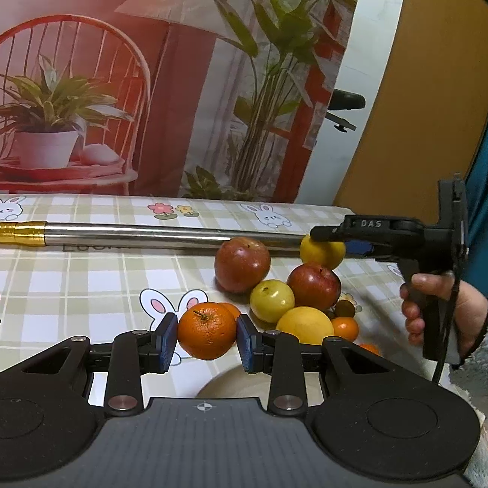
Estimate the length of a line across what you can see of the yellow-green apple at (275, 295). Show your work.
Real size ≈ 4.6 cm
Opposite edges: (254, 315), (287, 285)
Size in the image = sqrt((287 - 254)^2 + (315 - 285)^2) = 45 px
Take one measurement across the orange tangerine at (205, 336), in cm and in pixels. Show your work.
Real size ≈ 3.2 cm
Opposite edges: (201, 359), (213, 301)
Size in the image = sqrt((213 - 201)^2 + (359 - 301)^2) = 59 px
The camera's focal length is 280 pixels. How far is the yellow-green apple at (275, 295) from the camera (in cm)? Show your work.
Distance = focal length * real size / size in the image = 280 * 4.6 / 45 = 28.6 cm
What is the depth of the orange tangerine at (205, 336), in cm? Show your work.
Distance = focal length * real size / size in the image = 280 * 3.2 / 59 = 15.2 cm
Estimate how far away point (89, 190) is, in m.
0.601
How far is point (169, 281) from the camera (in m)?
0.316
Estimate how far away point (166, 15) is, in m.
0.408
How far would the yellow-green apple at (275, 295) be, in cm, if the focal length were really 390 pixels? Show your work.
Distance = focal length * real size / size in the image = 390 * 4.6 / 45 = 39.9 cm
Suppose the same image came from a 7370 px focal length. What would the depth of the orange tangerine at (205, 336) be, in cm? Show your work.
Distance = focal length * real size / size in the image = 7370 * 3.2 / 59 = 399.7 cm
